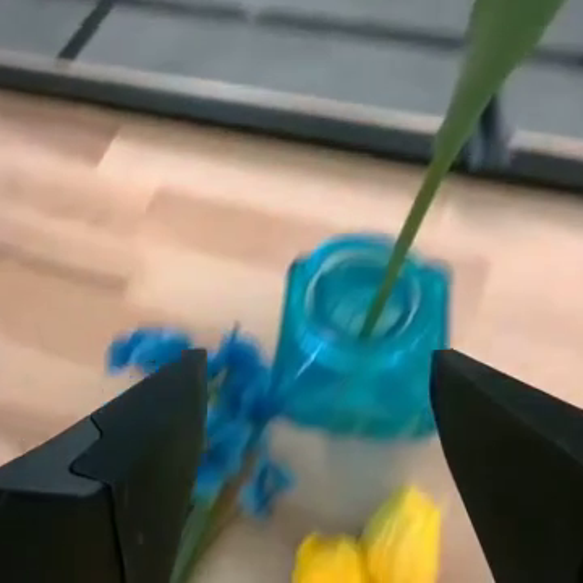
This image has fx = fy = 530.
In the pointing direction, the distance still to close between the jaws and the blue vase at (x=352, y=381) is 6.0 cm.
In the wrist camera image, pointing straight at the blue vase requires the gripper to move down.
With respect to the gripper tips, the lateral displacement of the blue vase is 1.3 cm right.
